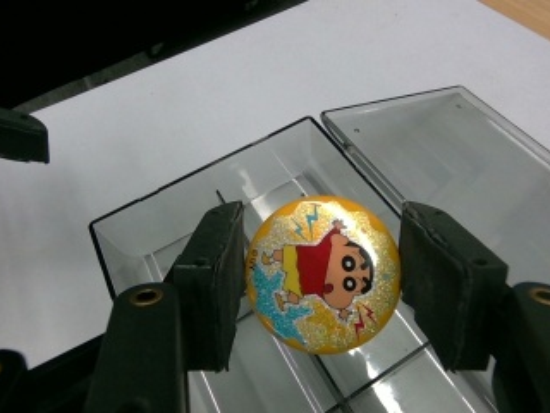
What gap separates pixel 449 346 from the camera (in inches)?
2.76

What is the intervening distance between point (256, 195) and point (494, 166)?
0.469ft

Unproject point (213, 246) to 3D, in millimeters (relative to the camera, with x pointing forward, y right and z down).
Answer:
(76, -12, 8)

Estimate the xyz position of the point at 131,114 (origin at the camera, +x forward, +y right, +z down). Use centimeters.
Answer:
(27.9, -10.6, -6.8)

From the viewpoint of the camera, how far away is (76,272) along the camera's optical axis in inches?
8.38

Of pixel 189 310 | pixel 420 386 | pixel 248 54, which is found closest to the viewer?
pixel 189 310

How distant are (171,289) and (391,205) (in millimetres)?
120

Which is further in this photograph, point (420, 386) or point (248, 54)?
point (248, 54)

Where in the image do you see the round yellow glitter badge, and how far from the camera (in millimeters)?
(322, 274), 84 millimeters

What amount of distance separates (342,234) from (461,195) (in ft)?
0.51

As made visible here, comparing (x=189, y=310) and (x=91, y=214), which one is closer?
(x=189, y=310)

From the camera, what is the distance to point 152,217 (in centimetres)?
19.0

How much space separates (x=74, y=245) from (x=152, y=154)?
75mm

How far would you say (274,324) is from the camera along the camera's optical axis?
86mm

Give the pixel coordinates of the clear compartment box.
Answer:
(186,226)

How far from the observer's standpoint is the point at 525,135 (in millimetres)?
226

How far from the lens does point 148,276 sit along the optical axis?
205 mm

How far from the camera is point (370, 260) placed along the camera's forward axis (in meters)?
0.09

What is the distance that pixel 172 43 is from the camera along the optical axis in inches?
49.59
